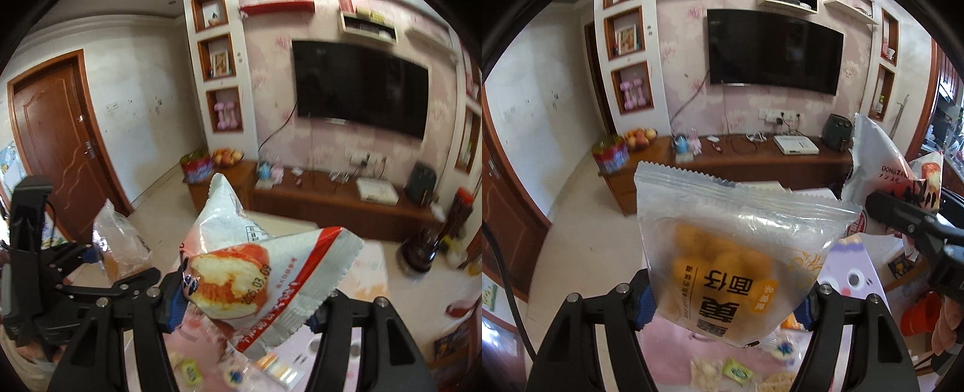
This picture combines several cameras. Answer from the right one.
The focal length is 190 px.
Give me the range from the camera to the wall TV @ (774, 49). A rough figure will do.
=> 37 inches
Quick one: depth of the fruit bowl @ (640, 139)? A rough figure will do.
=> 45 inches
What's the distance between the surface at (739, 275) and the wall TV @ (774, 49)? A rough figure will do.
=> 58 inches
